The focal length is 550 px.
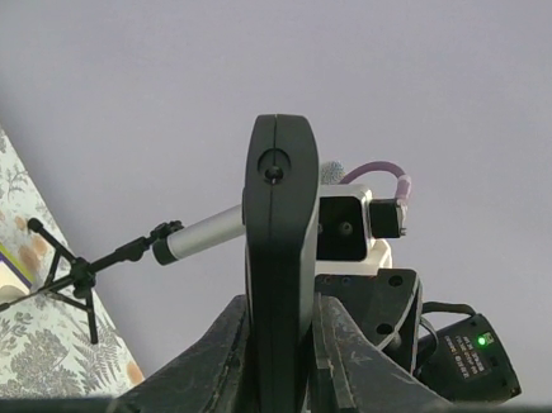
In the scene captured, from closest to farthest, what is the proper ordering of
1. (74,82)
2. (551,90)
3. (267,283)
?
1. (267,283)
2. (551,90)
3. (74,82)

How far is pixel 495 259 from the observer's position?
806mm

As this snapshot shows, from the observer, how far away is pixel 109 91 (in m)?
0.82

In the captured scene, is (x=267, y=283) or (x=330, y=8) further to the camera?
(x=330, y=8)

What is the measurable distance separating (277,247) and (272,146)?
0.066 ft

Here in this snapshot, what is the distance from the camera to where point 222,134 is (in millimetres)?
817

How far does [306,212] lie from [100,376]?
72.6 centimetres

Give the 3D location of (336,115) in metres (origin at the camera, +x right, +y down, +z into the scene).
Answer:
(0.089, -0.131, 0.799)

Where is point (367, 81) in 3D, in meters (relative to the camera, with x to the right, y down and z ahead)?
(0.132, -0.178, 0.789)

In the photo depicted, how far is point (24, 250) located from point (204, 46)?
37.5 cm

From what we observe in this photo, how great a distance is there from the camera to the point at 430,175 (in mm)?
798

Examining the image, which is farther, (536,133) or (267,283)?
(536,133)

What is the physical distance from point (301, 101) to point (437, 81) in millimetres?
196

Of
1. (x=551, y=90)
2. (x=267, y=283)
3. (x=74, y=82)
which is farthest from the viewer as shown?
(x=74, y=82)

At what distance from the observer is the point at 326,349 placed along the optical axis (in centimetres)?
9.8

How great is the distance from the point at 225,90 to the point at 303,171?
73.3cm

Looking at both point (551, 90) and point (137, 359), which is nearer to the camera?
point (551, 90)

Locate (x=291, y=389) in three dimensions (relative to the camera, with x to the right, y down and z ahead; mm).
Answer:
(3, 37, 108)

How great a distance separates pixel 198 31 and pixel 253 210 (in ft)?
2.48

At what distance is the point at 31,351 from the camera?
0.63 m

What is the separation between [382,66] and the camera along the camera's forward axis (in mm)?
785

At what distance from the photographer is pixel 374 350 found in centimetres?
9.7

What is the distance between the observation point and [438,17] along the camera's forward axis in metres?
0.77
